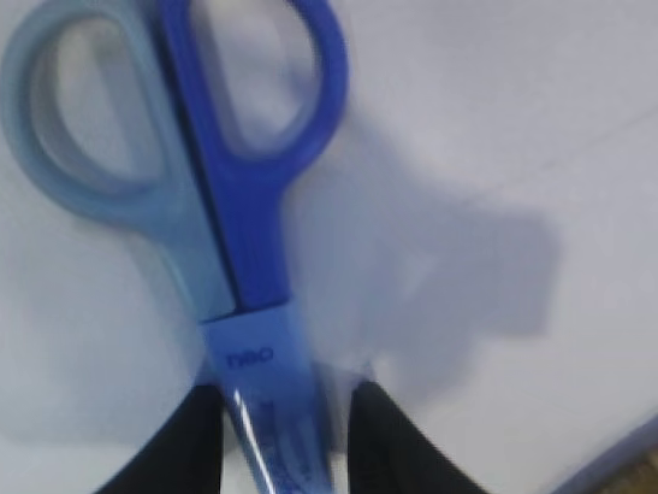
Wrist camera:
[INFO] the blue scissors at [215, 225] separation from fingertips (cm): 4.7
